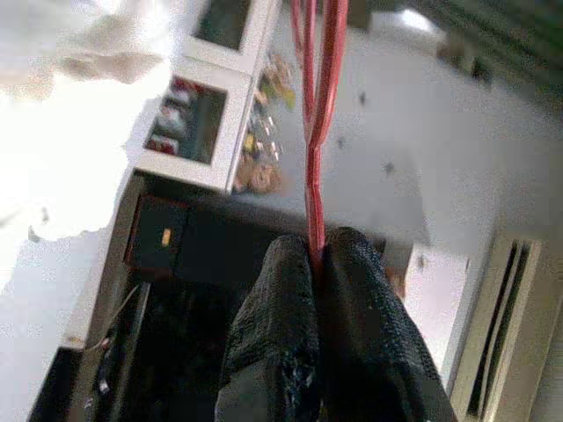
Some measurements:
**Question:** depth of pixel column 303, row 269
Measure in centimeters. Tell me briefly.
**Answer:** Roughly 7.5 centimeters.

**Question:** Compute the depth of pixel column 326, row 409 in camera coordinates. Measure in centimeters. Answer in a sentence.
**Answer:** I'd say 6.4 centimeters.

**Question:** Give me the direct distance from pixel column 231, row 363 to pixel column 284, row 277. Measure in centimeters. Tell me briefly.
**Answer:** Around 1.9 centimeters.

